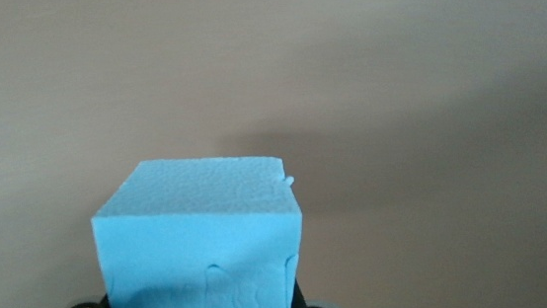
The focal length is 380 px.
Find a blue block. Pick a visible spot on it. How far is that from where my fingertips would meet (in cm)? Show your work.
Where the fingertips would meet: at (210, 294), depth ≈ 16.4 cm
Blue block: at (198, 236), depth ≈ 10.8 cm
Forward = object depth − fingertip depth = 10.8 − 16.4 = -5.6 cm
Right of the fingertips ≈ 0.0 cm
Down from the fingertips ≈ -3.8 cm
Total distance = √(forward² + right² + down²) = √((-5.6)² + 0.0² + (-3.8)²) = 6.8 cm
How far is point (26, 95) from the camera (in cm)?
22.8
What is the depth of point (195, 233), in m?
0.107
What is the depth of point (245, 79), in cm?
22.8
